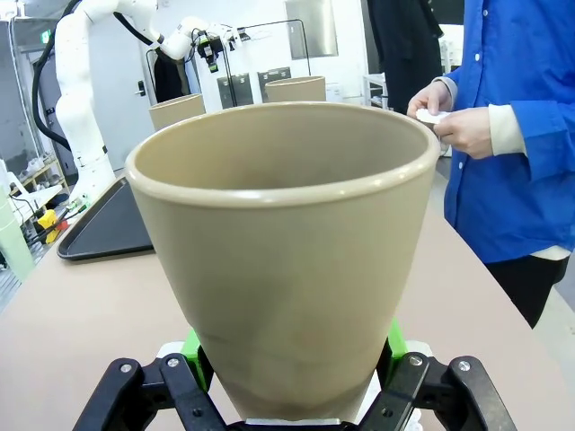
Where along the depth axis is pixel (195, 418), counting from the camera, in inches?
Around 2.9 in.
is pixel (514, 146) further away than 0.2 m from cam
yes
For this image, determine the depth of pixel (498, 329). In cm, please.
I'd estimate 21.1 cm.
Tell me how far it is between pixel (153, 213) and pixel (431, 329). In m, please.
0.231 m
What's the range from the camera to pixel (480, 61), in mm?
Pixel (480, 61) sits about 461 mm away.
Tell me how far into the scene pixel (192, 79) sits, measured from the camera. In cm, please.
It's roughly 373.6 cm from the lens.
